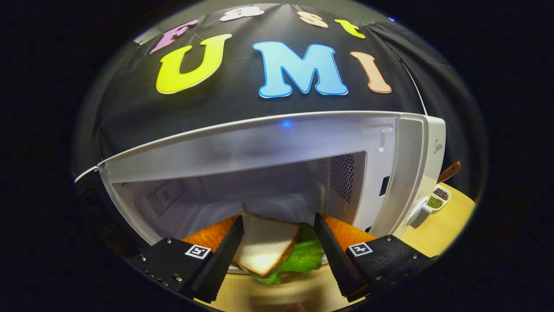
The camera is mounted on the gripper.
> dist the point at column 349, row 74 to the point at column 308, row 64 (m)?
0.19 m
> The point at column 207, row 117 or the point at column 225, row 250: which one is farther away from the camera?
The point at column 207, row 117
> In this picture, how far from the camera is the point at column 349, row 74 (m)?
0.43 m
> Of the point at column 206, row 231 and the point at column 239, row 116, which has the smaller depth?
The point at column 206, row 231
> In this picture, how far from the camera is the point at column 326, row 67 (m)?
0.41 m
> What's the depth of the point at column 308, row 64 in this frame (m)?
0.40 m
